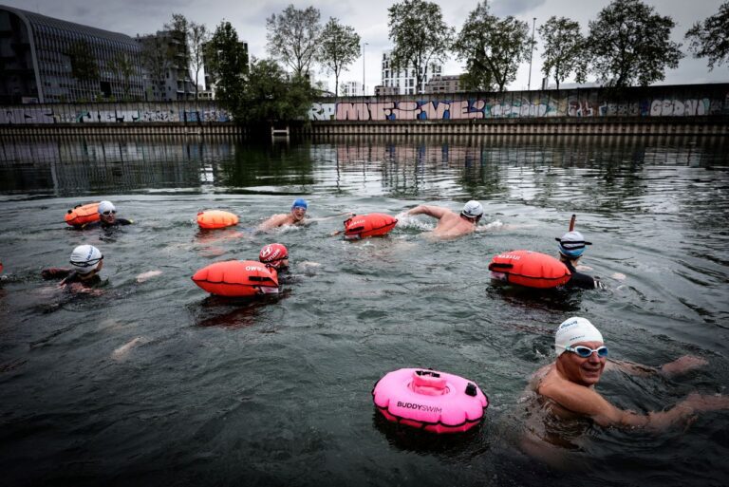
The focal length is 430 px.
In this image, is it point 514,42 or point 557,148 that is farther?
point 514,42

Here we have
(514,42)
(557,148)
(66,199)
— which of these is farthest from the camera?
(514,42)

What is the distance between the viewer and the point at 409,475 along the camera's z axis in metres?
3.58

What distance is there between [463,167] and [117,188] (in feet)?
58.1

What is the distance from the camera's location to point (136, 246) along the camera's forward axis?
10.1 m

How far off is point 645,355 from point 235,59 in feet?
193

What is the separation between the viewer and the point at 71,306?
6.81 m

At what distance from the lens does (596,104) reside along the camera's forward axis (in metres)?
50.8

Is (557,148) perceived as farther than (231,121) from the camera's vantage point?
No

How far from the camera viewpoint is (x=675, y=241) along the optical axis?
999 cm

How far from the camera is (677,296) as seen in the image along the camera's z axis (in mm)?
7059

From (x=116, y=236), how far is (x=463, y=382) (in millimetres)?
10166

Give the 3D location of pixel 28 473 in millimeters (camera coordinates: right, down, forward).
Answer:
(-2801, 1912, 3586)

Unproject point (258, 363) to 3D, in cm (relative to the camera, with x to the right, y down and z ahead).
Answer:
(-129, 146, 524)

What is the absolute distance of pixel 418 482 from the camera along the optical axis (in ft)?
11.5

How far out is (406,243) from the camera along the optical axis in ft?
32.9

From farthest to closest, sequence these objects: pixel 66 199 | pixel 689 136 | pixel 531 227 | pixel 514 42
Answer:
pixel 514 42 > pixel 689 136 > pixel 66 199 > pixel 531 227

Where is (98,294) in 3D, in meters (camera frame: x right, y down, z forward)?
(-4.46, 0.86, 7.22)

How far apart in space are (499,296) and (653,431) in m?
3.16

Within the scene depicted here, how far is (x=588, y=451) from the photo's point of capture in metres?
3.89

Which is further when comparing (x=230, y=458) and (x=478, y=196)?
(x=478, y=196)

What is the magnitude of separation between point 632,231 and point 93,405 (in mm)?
11788

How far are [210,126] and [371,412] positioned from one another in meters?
63.9
